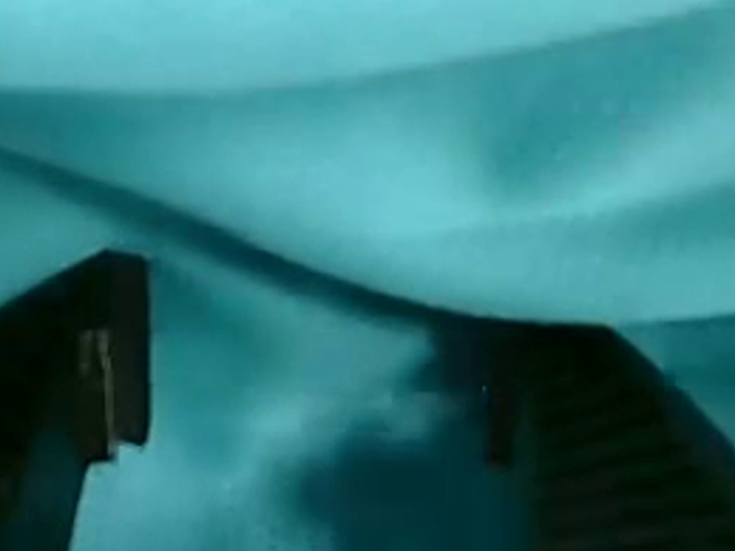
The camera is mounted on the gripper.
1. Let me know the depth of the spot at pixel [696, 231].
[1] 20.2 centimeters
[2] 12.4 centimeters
2
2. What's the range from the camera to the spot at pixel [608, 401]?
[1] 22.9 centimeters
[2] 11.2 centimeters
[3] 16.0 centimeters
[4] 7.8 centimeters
2
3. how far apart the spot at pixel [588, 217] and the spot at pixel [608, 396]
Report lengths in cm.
1.7 centimeters
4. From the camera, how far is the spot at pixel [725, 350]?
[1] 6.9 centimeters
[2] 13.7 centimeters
2
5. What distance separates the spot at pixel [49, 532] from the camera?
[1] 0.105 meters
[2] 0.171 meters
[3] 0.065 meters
1
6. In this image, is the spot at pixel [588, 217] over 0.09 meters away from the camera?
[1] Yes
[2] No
1
